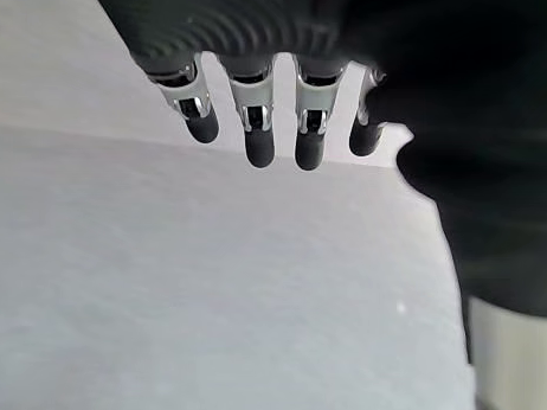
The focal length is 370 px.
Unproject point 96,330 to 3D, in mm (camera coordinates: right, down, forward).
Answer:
(-310, 221, 662)

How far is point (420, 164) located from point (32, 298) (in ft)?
2.529

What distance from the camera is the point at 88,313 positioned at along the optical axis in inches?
26.56

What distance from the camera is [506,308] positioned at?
0.059m

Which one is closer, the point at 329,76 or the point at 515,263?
the point at 515,263

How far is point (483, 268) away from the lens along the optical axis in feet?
0.194

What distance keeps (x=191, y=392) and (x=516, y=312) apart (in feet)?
2.233

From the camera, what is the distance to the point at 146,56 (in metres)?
0.087

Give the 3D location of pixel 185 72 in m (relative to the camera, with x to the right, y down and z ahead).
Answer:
(-0.029, -0.043, 0.124)

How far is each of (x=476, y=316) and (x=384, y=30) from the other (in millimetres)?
50

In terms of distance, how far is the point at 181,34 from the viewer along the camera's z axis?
0.074m

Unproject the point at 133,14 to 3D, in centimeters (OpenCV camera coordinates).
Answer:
(-2.5, -3.4, 6.9)

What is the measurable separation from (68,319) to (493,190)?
751 millimetres

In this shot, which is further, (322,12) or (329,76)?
(329,76)

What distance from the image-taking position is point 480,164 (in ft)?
0.170

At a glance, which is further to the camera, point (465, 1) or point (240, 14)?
point (240, 14)

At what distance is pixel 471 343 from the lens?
68 mm

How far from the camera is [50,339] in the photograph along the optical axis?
0.635m

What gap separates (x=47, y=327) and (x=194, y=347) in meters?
0.247

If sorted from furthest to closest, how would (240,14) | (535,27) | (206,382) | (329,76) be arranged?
(206,382) → (329,76) → (240,14) → (535,27)

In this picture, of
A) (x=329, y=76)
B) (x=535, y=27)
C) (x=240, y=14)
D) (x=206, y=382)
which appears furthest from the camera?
(x=206, y=382)

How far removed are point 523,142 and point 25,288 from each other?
796 millimetres

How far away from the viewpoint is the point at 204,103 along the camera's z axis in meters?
0.153
